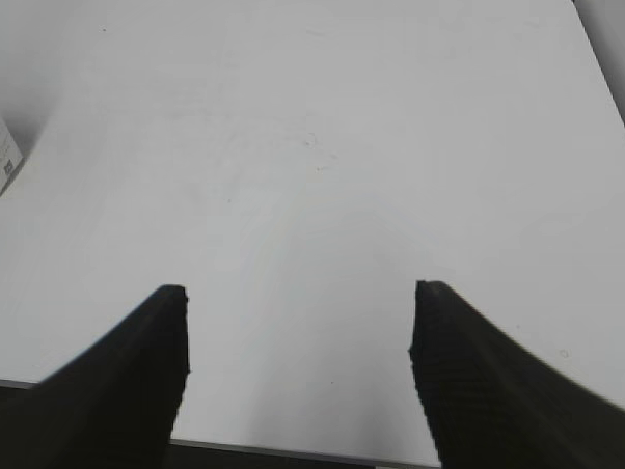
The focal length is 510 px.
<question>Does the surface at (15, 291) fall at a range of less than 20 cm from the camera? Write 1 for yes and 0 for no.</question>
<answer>0</answer>
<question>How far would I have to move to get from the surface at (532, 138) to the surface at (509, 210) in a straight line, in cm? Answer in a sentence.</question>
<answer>The estimated distance from the surface at (509, 210) to the surface at (532, 138) is 9.8 cm.</answer>
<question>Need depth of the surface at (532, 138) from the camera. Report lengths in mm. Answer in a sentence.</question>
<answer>Seen from the camera, the surface at (532, 138) lies at a depth of 488 mm.</answer>
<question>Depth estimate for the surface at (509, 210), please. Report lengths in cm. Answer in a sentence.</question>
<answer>Along the camera's viewing axis, the surface at (509, 210) is 43.6 cm out.</answer>
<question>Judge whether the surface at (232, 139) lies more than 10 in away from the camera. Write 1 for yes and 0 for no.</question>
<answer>1</answer>
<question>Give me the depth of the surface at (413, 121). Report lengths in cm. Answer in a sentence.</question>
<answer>Measured from the camera, the surface at (413, 121) is 48.9 cm away.</answer>
